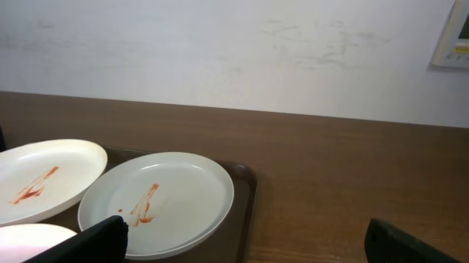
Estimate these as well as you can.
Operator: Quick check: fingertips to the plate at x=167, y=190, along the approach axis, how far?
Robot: approx. 21.9 cm
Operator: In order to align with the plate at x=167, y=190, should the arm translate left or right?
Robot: left
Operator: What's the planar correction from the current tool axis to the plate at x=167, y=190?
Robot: left: 11.1 cm; down: 14.3 cm
